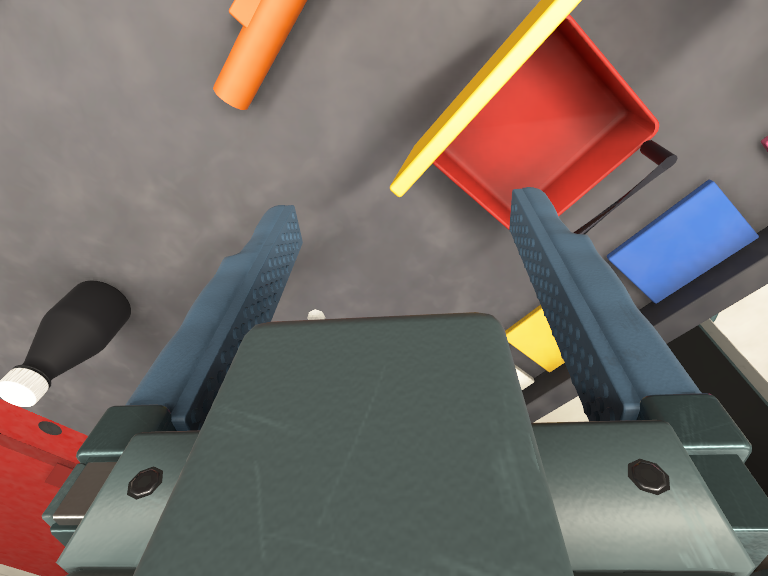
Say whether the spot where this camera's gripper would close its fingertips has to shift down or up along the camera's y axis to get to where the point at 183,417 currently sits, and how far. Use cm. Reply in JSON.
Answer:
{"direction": "down", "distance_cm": 5.2}

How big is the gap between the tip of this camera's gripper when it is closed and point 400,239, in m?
0.243

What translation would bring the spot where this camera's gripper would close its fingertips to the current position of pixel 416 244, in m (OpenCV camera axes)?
(0.024, -0.014, 0.245)

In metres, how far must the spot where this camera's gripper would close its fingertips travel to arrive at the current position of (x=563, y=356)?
0.083

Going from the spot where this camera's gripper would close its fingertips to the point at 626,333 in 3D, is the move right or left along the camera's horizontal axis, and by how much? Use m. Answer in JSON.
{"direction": "right", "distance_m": 0.043}

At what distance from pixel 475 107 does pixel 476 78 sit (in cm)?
6.4

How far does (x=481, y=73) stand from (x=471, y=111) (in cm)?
5.9

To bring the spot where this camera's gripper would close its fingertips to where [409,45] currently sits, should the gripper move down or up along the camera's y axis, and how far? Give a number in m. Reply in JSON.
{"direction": "up", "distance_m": 0.150}

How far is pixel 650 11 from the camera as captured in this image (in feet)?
0.978

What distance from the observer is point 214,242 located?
41.9cm

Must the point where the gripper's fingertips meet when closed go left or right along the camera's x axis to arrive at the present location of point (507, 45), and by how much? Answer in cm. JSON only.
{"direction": "right", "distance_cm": 5.4}

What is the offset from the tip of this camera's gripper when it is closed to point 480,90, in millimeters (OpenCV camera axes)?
(35, -58, 20)

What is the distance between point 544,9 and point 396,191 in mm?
96

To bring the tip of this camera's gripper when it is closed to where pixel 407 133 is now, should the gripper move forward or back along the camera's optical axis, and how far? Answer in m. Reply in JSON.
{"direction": "forward", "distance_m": 0.186}

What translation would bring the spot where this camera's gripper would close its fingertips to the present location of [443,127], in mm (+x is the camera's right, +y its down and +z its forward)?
(20, -46, 31)

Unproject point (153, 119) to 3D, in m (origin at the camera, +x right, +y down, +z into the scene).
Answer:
(-0.189, -0.138, 0.354)

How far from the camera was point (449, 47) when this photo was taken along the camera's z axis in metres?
0.316

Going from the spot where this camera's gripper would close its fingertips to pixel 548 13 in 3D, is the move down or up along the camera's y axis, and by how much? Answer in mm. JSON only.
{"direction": "up", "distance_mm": 80}

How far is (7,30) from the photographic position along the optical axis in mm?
321

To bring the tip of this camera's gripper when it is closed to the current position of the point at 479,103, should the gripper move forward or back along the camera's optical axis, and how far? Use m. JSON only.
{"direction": "forward", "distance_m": 0.023}
